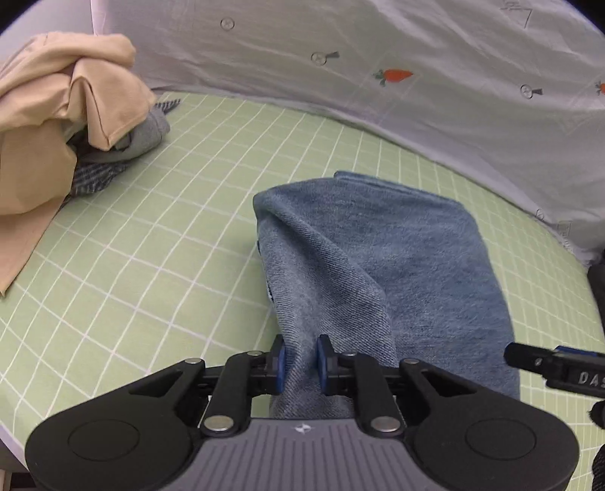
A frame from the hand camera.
distance to the spot at pixel <180, 57> minus distance to the green checked cloth near <159, 264>: 18.2cm
the spot at pixel <194, 432> depth from viewpoint: 5.7cm
the spot at pixel <176, 284> z distance from camera: 25.6cm
camera range gap the spot at pixel <377, 56> over the spot at pixel <393, 379>: 29.8cm
